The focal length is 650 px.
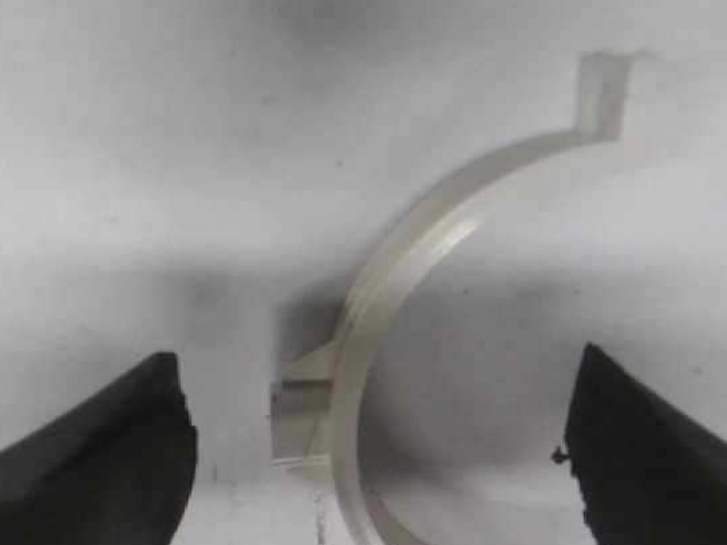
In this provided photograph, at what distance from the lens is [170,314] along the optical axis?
14.2cm

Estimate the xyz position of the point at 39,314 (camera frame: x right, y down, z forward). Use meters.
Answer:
(-0.066, 0.008, 0.139)

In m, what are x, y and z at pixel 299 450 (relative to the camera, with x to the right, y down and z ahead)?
(-0.013, 0.037, 0.139)

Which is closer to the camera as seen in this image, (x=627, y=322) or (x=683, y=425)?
(x=683, y=425)

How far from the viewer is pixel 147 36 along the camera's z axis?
0.126 metres

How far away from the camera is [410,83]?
0.134 meters

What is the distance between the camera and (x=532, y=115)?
0.138m

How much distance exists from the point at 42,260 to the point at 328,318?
5.9cm

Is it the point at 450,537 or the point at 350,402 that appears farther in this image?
the point at 450,537

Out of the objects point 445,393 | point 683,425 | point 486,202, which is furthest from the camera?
point 445,393

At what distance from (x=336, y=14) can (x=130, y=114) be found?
0.045 metres

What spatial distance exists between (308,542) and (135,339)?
6.4 centimetres

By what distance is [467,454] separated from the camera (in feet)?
0.517

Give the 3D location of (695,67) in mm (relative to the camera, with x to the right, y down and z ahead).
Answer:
(72, -44, 139)

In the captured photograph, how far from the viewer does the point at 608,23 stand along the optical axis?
0.440 feet

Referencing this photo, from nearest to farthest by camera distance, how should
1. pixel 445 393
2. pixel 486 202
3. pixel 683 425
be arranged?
pixel 683 425
pixel 486 202
pixel 445 393

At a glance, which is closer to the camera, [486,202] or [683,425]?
[683,425]

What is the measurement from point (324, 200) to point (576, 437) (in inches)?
2.67

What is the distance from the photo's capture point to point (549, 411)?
0.158 m

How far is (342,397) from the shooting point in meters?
0.134

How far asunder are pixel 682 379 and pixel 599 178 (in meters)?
0.057

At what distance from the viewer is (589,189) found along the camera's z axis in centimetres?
14.4

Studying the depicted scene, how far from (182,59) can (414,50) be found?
0.046 m
